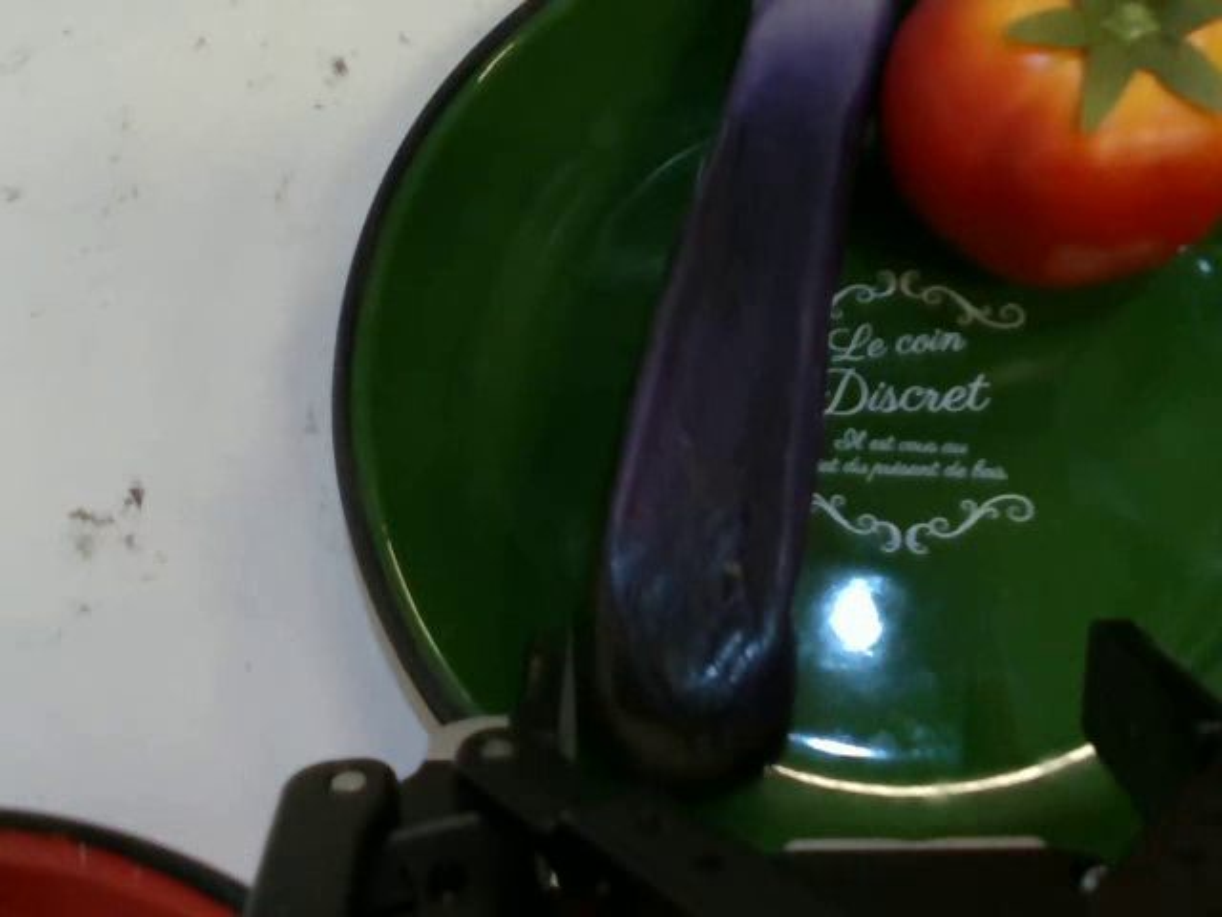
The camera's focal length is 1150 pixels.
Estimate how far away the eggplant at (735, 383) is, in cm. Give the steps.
True size ≈ 3.5 cm
Edges: (642, 370), (824, 397)
Apparent size = √((824 − 642)² + (397 − 370)²) = 184 px
Distance from the camera = focal length × true size / apparent size = 1150 × 3.5 / 184 = 21.9 cm
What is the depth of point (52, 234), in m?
0.276
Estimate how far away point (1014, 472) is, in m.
0.249
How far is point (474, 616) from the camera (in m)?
0.223
